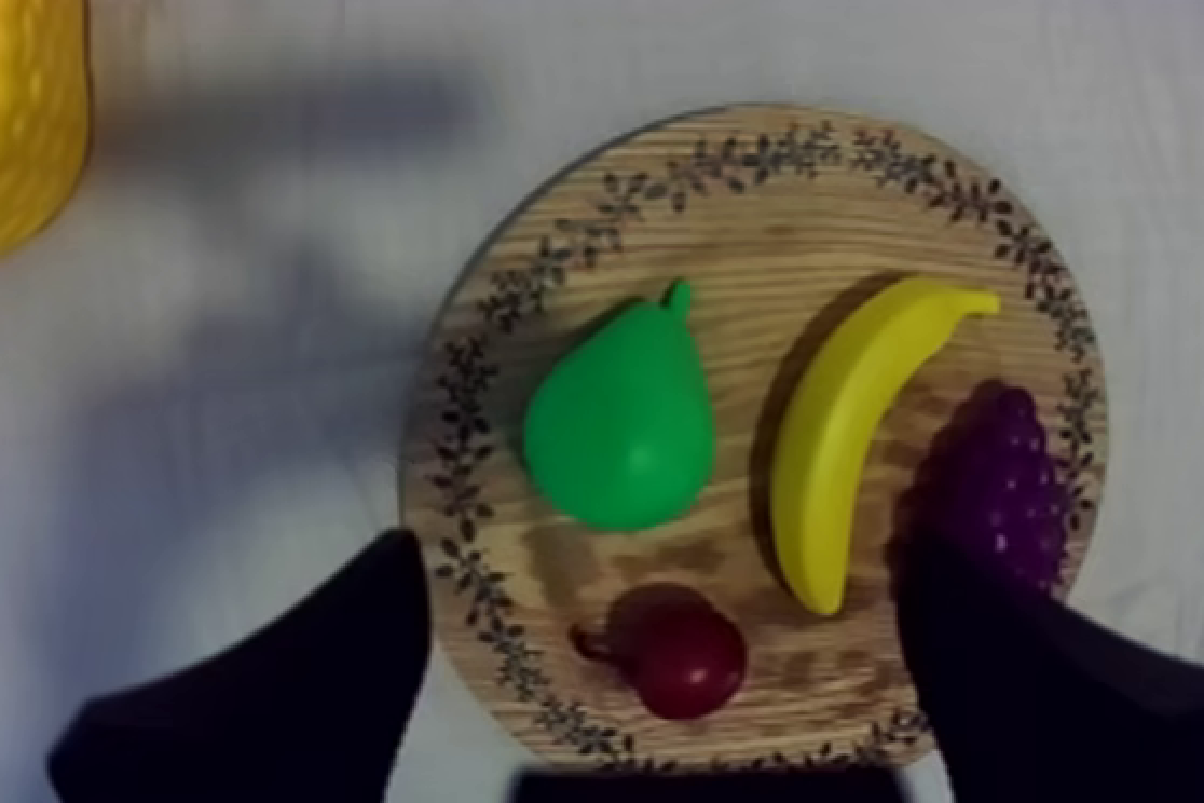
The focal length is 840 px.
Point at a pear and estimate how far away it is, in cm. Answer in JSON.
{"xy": [618, 415], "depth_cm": 29.6}
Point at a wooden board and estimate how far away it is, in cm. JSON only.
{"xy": [788, 203], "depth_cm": 34.5}
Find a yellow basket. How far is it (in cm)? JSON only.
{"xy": [9, 35], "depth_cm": 17.6}
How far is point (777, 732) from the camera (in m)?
0.385
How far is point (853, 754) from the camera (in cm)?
39.2
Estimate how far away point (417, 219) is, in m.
0.323
